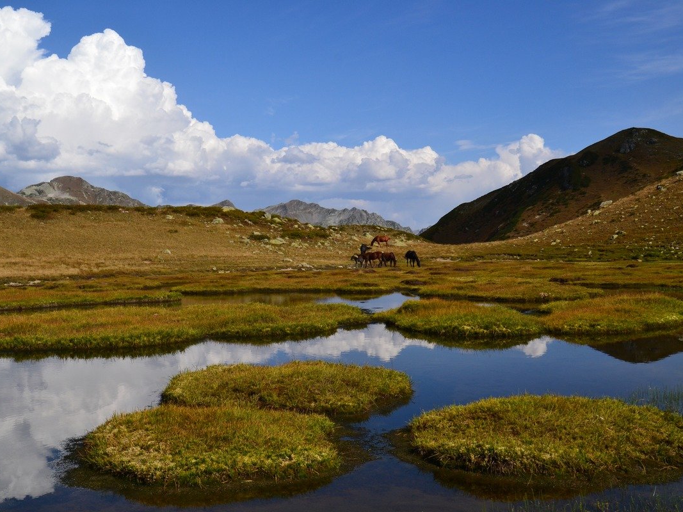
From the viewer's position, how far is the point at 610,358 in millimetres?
27389

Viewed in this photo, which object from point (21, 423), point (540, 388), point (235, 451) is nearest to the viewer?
point (235, 451)

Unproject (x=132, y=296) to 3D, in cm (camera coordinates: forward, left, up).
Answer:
(5047, 2194, -421)

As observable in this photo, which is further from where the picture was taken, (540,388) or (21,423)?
(540,388)

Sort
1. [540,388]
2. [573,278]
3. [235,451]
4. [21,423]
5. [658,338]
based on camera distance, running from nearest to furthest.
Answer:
[235,451] → [21,423] → [540,388] → [658,338] → [573,278]

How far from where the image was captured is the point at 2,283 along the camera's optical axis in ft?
204

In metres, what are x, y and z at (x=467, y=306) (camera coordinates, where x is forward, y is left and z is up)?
(38.35, -9.78, -3.93)

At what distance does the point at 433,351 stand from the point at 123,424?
18.5 m

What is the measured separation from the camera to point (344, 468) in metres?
14.5

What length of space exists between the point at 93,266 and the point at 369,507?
7447 cm

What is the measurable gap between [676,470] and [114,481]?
51.9ft

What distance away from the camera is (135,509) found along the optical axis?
12.2 m

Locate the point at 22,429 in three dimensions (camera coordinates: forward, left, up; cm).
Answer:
(1756, 1171, -639)

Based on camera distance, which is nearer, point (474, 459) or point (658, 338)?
point (474, 459)

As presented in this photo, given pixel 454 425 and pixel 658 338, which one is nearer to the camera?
pixel 454 425

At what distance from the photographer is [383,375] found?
2247cm

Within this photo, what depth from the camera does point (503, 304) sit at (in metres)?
46.0

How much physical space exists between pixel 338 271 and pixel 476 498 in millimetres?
66935

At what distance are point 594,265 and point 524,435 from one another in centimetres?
7103

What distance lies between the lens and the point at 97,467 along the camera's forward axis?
14.4 metres

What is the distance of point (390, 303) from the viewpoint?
49.5 m

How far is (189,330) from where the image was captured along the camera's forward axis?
3322cm

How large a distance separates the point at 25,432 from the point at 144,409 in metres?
4.03
